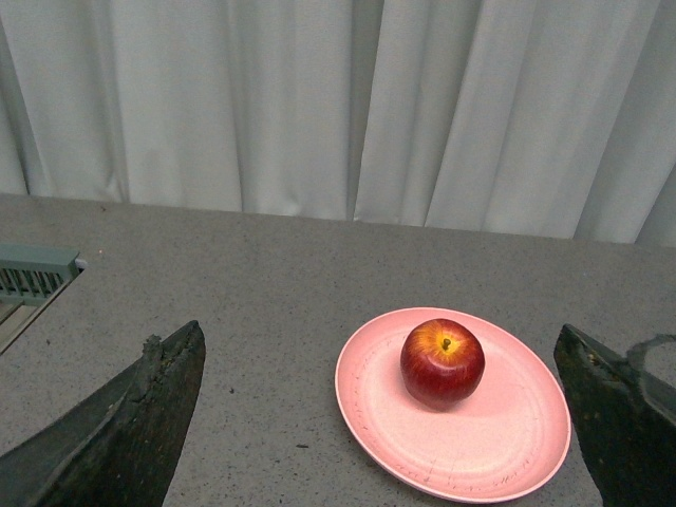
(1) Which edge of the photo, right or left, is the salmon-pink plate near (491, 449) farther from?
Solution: Left
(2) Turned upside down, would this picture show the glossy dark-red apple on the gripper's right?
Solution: No
